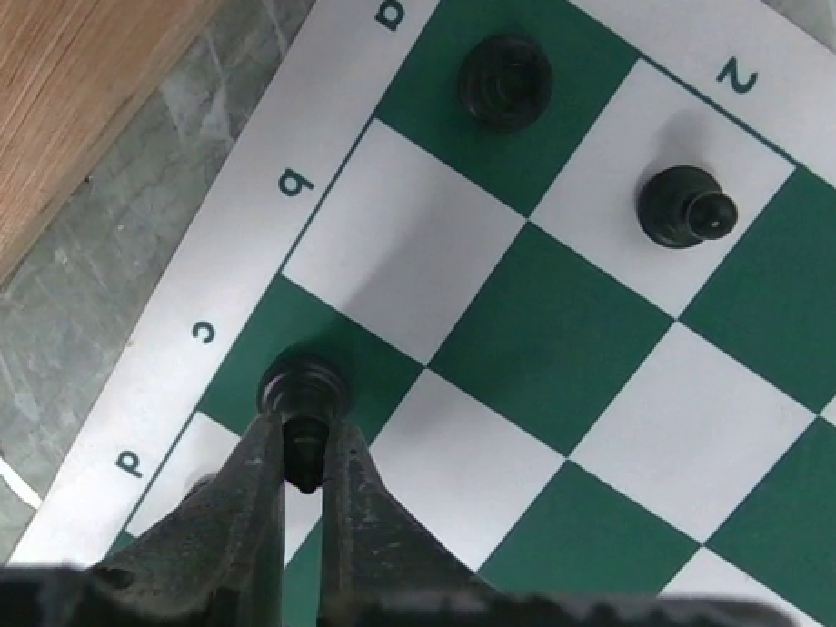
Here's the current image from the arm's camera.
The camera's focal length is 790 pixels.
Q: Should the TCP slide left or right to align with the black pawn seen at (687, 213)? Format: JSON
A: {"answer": "right"}
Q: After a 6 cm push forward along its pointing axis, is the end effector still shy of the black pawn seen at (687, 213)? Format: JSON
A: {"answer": false}
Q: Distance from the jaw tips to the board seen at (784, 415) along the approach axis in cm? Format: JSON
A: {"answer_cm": 1.2}
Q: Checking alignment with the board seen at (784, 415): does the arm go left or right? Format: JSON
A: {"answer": "right"}
